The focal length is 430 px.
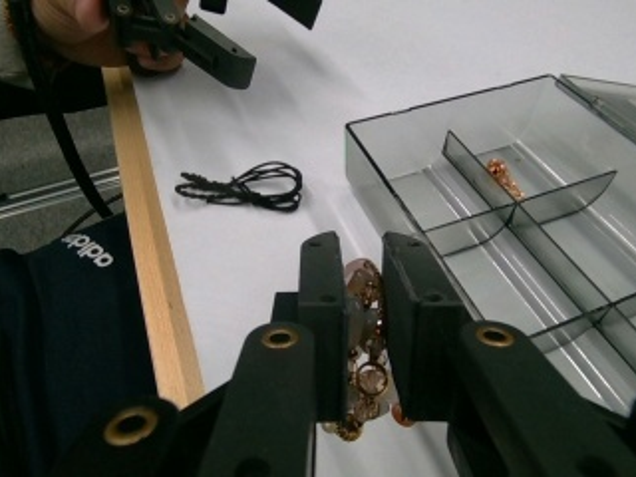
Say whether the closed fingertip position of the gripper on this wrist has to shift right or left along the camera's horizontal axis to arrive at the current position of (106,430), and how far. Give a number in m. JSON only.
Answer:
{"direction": "left", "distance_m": 0.034}

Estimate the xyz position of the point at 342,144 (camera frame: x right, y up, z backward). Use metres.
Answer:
(0.016, 0.059, -0.270)

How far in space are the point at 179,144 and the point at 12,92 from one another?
0.163 metres

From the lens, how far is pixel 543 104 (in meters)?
0.238

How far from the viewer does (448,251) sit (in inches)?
8.13

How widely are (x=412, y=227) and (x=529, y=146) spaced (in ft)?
0.453

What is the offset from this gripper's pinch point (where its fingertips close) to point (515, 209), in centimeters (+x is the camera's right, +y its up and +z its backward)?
(8.1, 2.0, -8.5)

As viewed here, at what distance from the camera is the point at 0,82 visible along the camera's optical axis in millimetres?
317

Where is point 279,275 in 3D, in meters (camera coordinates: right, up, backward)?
(-0.018, -0.018, -0.207)

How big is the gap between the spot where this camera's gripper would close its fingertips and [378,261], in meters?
0.102

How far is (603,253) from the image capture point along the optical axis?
0.205 metres

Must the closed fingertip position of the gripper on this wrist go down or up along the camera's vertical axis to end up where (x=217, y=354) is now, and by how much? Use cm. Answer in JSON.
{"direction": "down", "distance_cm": 4.2}

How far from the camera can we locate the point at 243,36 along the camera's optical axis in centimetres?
36.1

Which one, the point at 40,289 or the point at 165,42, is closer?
the point at 165,42

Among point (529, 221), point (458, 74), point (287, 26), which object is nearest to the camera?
point (529, 221)

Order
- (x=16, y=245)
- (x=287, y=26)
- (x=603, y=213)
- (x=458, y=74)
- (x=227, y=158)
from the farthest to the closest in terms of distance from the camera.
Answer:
(x=16, y=245) > (x=287, y=26) > (x=458, y=74) > (x=227, y=158) > (x=603, y=213)

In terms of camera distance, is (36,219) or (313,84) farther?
(36,219)

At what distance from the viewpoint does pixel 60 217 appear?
108.8cm

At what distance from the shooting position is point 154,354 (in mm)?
199

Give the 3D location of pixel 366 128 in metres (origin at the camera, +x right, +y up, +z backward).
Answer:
(0.024, 0.054, -0.210)

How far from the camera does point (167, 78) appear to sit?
0.322 metres

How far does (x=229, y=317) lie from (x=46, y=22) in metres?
0.234

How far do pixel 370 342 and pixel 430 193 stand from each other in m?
0.168

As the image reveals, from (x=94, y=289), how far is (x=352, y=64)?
0.808 ft

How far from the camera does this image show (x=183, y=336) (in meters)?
0.192

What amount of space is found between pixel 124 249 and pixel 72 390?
0.332ft

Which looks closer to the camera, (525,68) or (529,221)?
(529,221)
